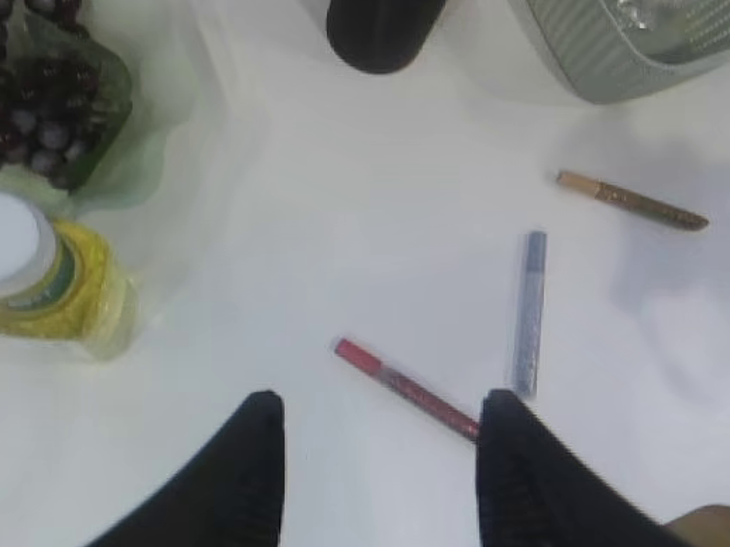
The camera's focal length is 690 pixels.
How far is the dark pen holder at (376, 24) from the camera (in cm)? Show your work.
Real span ≈ 8.6 cm
Opposite edges: (330, 7), (443, 7)
Span in the image = 443 - 330 = 113 px
Depth = focal length × real span / span in the image = 690 × 8.6 / 113 = 52.5 cm
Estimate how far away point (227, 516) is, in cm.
8.1
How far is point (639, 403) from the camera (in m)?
0.527
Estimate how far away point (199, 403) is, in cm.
46.2
